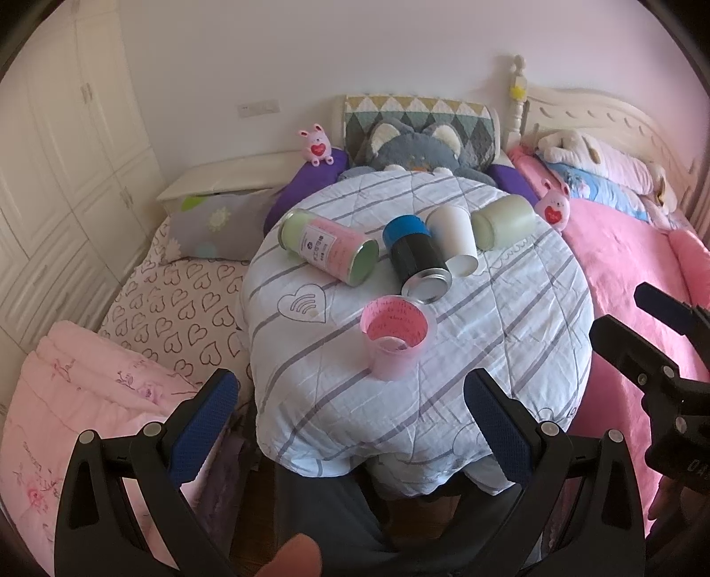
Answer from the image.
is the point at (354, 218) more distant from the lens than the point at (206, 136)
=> No
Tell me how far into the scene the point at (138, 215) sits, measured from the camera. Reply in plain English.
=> That's 57.1 inches.
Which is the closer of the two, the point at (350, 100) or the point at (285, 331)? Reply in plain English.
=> The point at (285, 331), it seems.
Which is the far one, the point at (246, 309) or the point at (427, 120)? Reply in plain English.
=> It would be the point at (427, 120).
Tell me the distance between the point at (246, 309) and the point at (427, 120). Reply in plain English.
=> They're about 42.2 inches apart.
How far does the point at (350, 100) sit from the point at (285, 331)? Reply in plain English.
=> Roughly 45.8 inches in a straight line.
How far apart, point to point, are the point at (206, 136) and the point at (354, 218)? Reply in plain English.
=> I get 60.4 inches.
